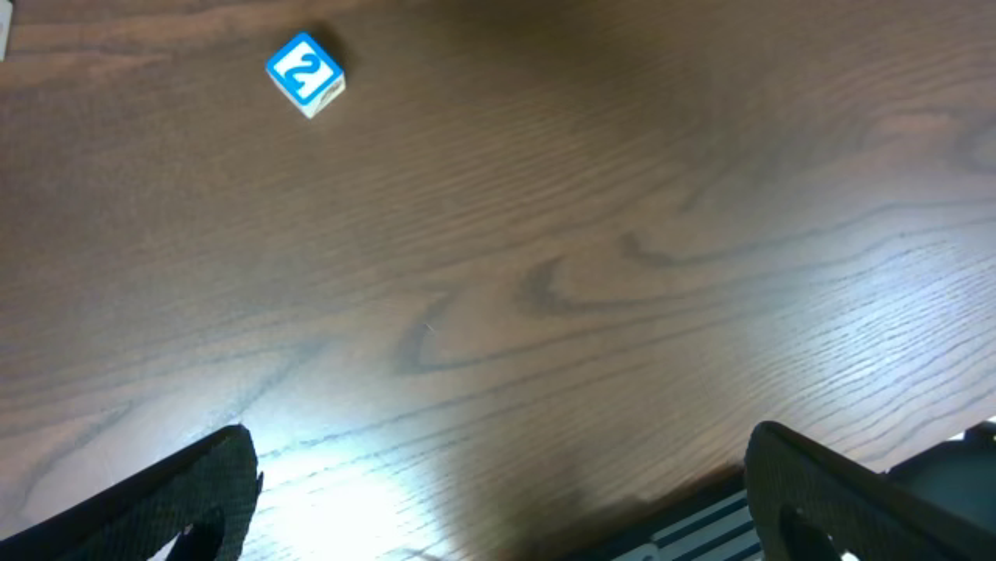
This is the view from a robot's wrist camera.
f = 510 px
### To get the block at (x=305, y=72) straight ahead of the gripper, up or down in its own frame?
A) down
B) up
B

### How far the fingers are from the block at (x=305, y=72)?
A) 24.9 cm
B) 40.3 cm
A

